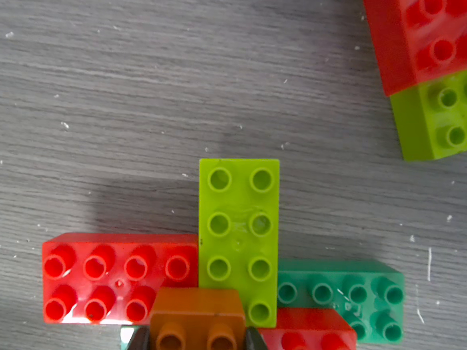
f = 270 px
Cropping in from just one edge, from which edge, bottom or top, would the lime brick located at (239, 183) survive longer than the small orange-brown brick located at (196, 317)?
bottom

With scissors working down from the picture's top, which of the small orange-brown brick located at (196, 317) or the lime brick located at (239, 183) do they reach first?
the lime brick

